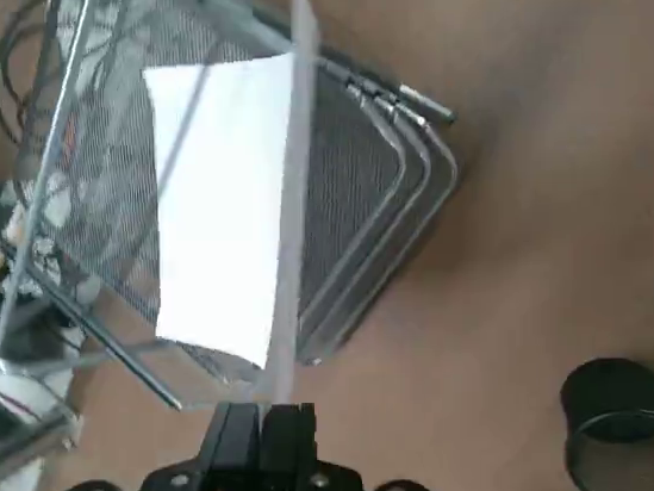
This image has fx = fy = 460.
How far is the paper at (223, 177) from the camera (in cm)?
33.9
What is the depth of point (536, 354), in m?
0.423
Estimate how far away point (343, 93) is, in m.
0.253
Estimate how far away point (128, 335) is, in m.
0.401
